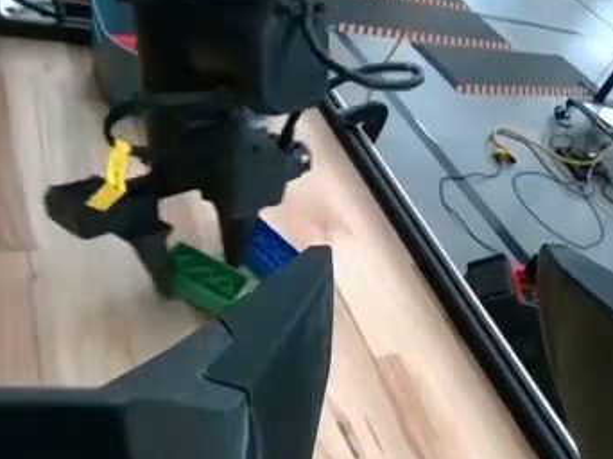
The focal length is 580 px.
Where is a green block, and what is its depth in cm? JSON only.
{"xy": [210, 284], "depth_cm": 44.0}
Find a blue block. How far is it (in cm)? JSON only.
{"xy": [269, 253], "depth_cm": 48.0}
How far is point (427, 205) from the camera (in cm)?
232.4
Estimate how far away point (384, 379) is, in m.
0.45
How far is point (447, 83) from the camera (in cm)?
332.7
